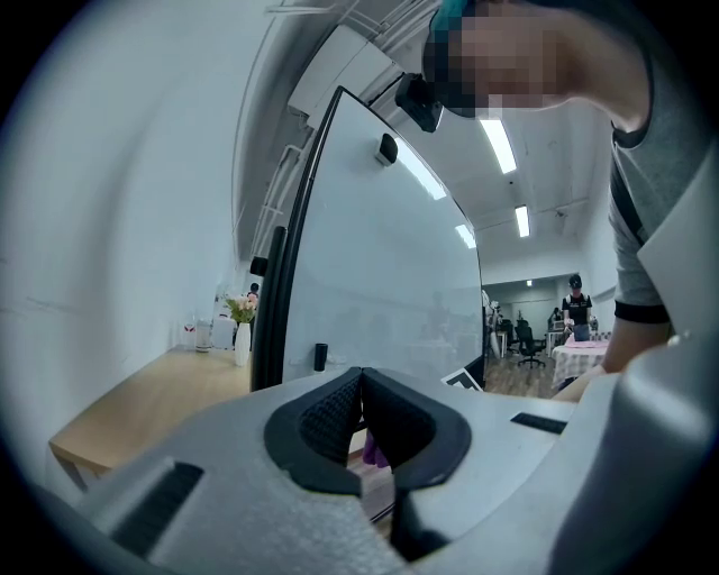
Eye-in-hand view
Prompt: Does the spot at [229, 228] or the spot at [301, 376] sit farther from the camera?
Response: the spot at [229, 228]

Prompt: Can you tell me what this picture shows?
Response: A fisheye view from a gripper shows a large whiteboard, a wooden table with a vase of flowers, a person leaning in close on the right, and another person further back in a bright workroom.

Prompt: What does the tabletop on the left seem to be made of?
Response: It seems to be made of light-coloured wood.

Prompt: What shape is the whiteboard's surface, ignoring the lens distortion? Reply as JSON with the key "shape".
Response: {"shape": "rectangular"}

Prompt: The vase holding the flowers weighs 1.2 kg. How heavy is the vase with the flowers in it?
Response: 1.2 kg

